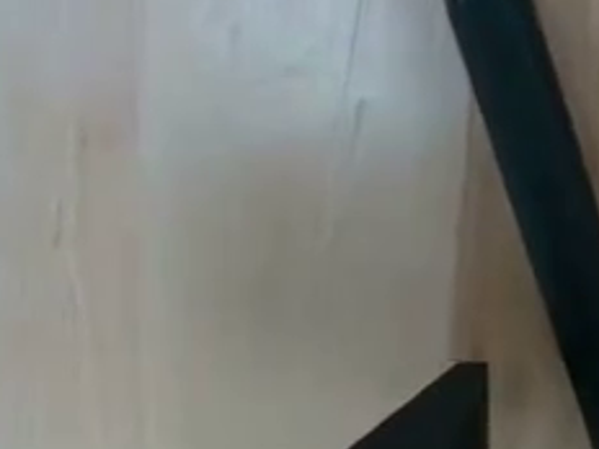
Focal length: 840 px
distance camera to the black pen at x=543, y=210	9.1 centimetres
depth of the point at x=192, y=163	11.0 centimetres
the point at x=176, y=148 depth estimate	11.0 centimetres
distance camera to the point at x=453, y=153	9.7 centimetres
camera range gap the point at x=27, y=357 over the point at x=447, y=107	3.1 centimetres
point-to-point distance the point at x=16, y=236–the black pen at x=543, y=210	7.0 centimetres
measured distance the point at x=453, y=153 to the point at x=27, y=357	6.7 centimetres
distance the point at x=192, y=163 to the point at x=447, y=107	3.3 centimetres
